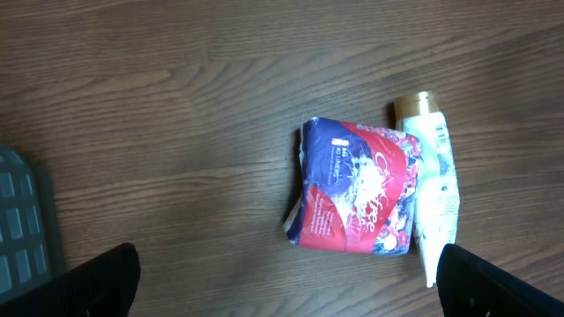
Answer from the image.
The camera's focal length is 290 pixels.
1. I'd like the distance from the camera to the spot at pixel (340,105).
349mm
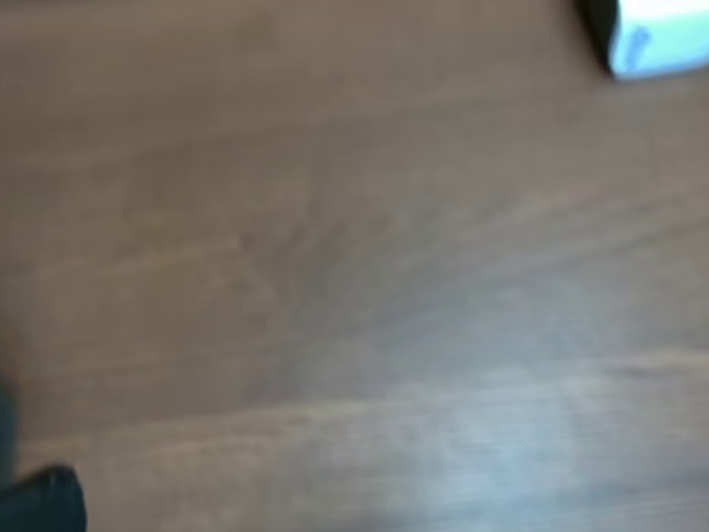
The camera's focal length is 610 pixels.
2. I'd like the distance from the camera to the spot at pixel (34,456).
367mm
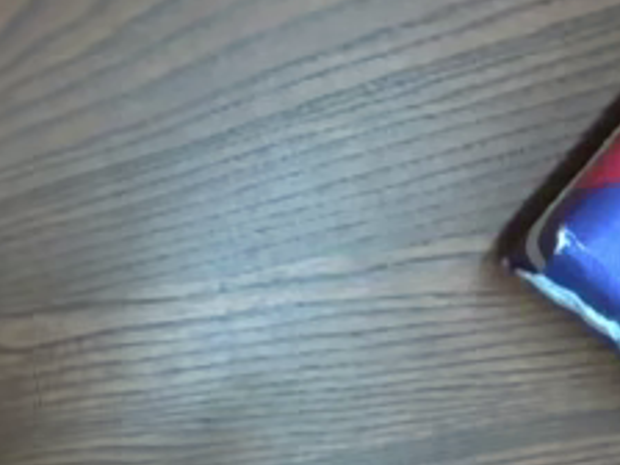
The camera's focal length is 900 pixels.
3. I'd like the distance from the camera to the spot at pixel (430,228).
355mm
